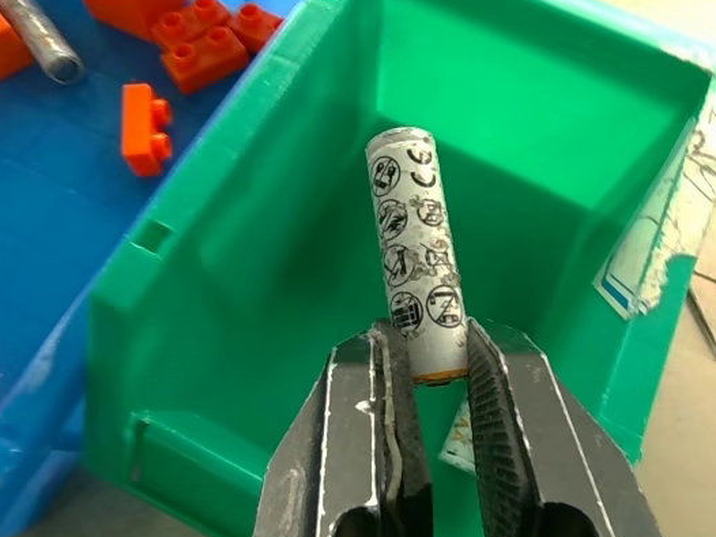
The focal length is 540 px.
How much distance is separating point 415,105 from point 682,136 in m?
0.091

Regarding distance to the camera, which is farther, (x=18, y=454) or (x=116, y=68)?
(x=116, y=68)

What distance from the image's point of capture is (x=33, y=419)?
12.2cm

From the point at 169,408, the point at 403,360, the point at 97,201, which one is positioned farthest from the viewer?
the point at 97,201

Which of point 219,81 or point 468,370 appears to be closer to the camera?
point 468,370

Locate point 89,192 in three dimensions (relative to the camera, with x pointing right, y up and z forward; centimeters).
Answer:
(-10.2, 2.9, 20.5)

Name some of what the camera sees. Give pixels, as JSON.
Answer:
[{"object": "green bin", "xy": [556, 120]}]

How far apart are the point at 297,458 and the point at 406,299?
0.042m

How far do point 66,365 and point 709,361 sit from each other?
0.210 metres

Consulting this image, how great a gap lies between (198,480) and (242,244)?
6.3cm

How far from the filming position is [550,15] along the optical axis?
0.489 ft

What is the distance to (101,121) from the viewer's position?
0.217 meters

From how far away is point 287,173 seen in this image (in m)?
0.163

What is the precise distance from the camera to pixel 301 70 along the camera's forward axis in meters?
0.144

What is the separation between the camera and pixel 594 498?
0.056 m

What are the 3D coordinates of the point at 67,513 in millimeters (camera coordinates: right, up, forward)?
(-88, -74, 161)

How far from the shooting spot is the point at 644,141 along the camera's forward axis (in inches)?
6.61

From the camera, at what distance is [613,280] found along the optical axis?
0.446 ft
